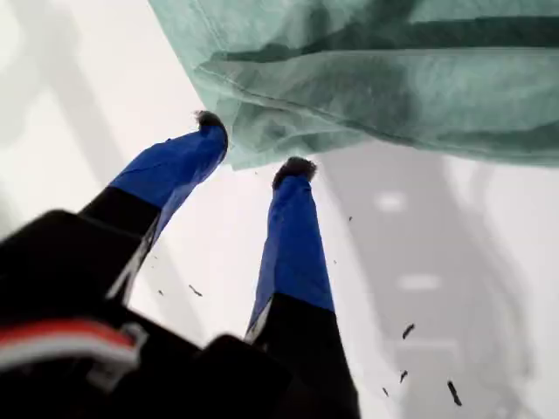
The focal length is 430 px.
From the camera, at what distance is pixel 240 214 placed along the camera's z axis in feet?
0.877

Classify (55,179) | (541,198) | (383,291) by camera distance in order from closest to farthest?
(541,198) → (383,291) → (55,179)

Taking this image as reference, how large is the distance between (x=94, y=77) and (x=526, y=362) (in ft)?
0.964

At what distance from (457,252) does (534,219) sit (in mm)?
38

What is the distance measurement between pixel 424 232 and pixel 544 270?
5.4 cm

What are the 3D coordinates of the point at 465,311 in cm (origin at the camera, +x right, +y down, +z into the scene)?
(10.0, 5.4, 22.7)

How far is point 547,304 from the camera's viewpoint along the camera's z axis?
205 mm

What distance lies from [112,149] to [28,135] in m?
0.084

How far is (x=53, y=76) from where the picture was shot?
280 millimetres

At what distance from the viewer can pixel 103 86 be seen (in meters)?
0.265

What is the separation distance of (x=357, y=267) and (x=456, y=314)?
0.186ft

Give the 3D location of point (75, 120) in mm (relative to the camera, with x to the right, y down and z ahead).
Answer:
(-137, -60, 293)

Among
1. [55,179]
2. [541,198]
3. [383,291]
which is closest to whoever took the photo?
[541,198]

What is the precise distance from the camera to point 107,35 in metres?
0.243

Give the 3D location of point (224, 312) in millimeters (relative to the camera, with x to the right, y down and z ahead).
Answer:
(-39, 76, 317)

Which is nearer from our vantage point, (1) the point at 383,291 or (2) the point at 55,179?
(1) the point at 383,291

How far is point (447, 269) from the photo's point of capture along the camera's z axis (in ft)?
0.719

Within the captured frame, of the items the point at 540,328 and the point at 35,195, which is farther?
the point at 35,195

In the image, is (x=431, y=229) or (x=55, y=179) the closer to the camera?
(x=431, y=229)

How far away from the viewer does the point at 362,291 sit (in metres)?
0.250

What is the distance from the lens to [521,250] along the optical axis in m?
0.196

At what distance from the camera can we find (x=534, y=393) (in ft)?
0.773
